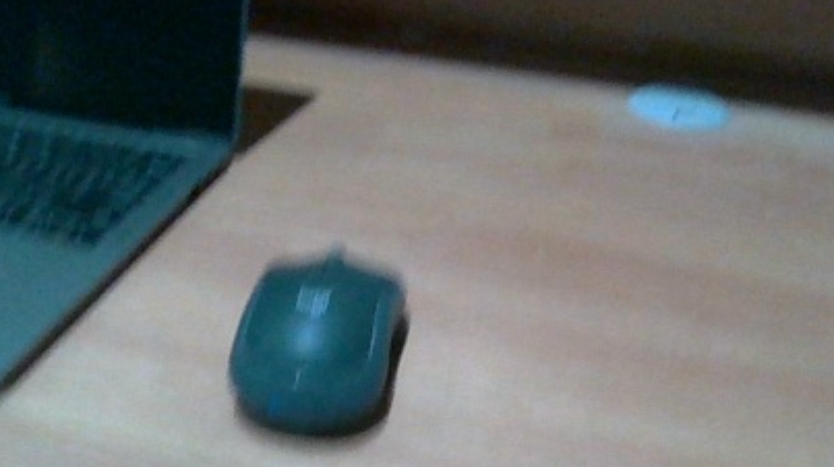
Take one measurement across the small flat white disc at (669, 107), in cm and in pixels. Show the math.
Real size ~ 7.5 cm
Edges: (627, 103), (730, 114)
Size in the image = sqrt((730 - 627)**2 + (114 - 103)**2) = 104 px
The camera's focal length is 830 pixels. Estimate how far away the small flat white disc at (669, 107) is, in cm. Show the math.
Depth = focal length * real size / size in the image = 830 * 7.5 / 104 = 59.9 cm
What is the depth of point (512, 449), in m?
0.297
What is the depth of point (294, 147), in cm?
51.6
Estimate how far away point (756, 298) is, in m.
0.391
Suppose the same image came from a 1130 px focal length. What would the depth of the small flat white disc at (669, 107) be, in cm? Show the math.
Depth = focal length * real size / size in the image = 1130 * 7.5 / 104 = 81.5 cm
